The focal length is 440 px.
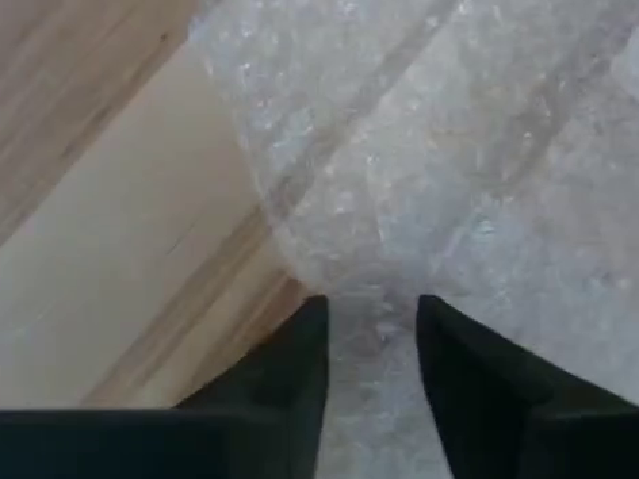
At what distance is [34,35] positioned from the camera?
9.4 cm

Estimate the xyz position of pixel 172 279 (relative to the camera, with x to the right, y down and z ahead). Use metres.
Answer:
(-0.033, 0.009, 0.101)

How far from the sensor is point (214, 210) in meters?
0.102

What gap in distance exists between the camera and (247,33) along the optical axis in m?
0.102

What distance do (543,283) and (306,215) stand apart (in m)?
0.068

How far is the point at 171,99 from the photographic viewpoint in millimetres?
100

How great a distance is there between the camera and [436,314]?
90 mm

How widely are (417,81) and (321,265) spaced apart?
0.171ft

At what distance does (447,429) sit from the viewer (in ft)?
0.271

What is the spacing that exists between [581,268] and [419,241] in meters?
0.050

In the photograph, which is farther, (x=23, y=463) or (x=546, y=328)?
(x=546, y=328)

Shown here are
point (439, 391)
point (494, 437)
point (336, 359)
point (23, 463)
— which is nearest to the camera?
point (23, 463)

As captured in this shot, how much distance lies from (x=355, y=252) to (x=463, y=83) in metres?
0.052

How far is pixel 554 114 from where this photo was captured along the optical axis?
11.7 cm

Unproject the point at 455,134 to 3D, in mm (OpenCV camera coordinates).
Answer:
(35, -27, 112)

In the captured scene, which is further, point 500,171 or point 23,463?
point 500,171

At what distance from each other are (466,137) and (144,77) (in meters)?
0.079

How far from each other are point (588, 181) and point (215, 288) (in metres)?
0.104

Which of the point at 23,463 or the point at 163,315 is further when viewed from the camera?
the point at 163,315

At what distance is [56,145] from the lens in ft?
0.314

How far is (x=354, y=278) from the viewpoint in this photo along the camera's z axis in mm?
108

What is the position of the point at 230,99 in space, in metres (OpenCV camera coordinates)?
(-0.020, -0.032, 0.102)

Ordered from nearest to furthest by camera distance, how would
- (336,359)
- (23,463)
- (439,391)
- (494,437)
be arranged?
(23,463) → (494,437) → (439,391) → (336,359)
